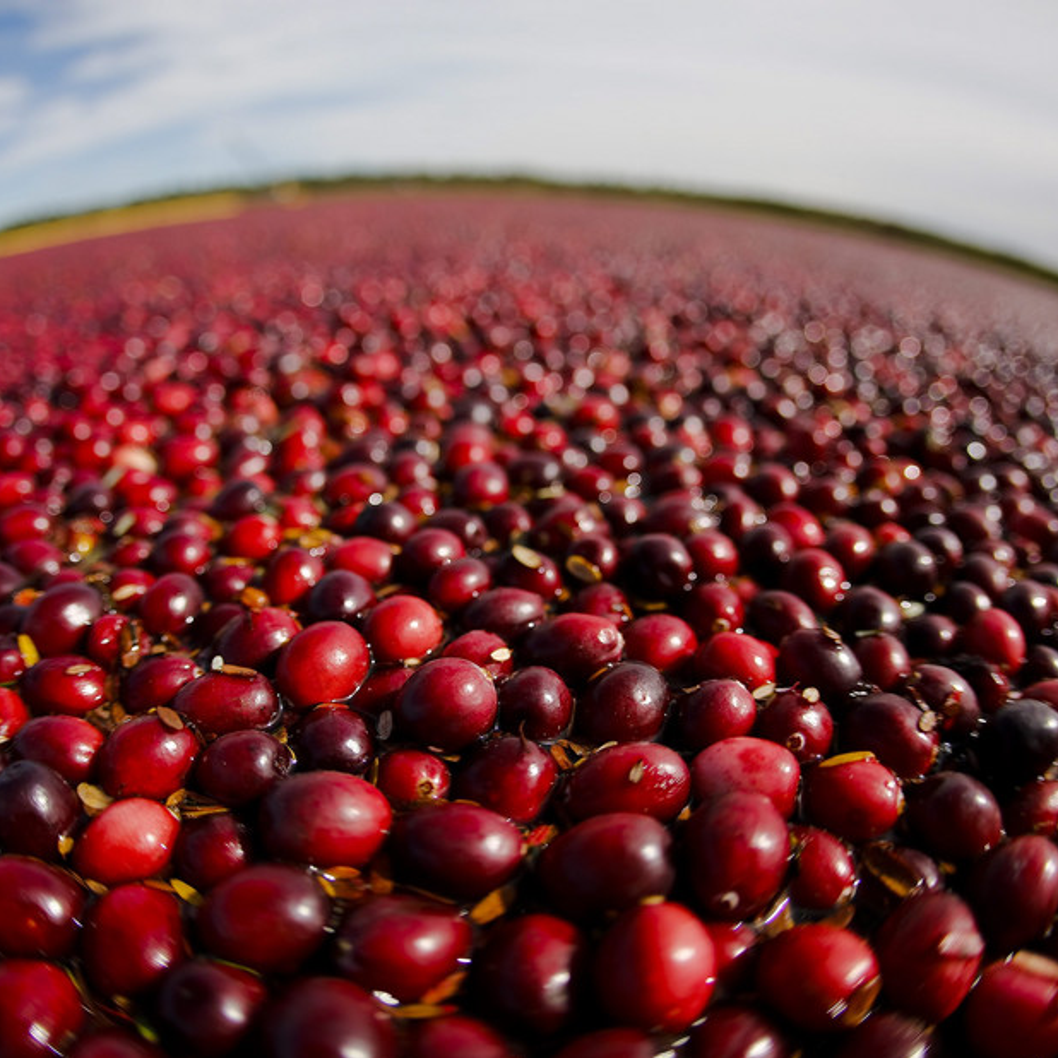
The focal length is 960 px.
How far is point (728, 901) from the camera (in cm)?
13.7
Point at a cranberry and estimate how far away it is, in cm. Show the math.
Pixel: (401, 945)
Edge pixels: (339, 951), (469, 940)
Apparent size = √((469 - 339)² + (951 - 940)²) = 130 px
True size ≈ 1.8 cm
Distance from the camera = focal length · true size / apparent size = 960 · 1.8 / 130 = 13.3 cm
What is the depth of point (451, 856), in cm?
14.2
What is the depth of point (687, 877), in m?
0.141
